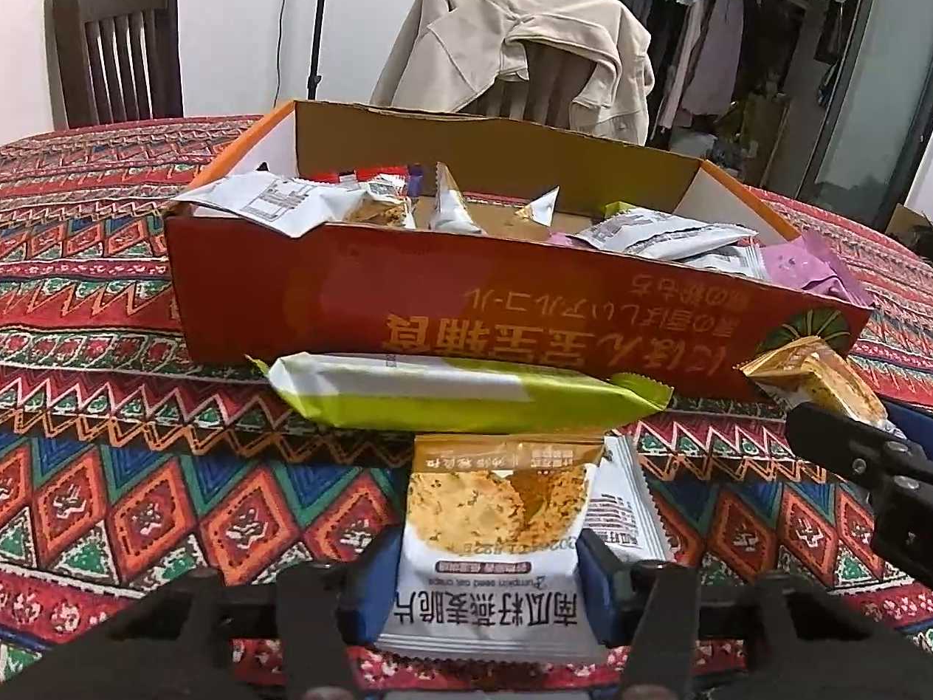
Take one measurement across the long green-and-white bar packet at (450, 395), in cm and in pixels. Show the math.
Real size ≈ 13.6 cm
Edge pixels: (274, 390), (662, 402)
Size in the image = √((662 − 274)² + (402 − 390)²) = 388 px
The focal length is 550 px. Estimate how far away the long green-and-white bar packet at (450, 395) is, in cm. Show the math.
Depth = focal length × real size ÷ size in the image = 550 × 13.6 ÷ 388 = 19.3 cm
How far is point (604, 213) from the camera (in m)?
0.402
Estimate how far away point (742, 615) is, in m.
0.089
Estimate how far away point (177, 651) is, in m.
0.064
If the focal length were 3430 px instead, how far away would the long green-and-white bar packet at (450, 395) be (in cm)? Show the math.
Depth = focal length × real size ÷ size in the image = 3430 × 13.6 ÷ 388 = 120.2 cm
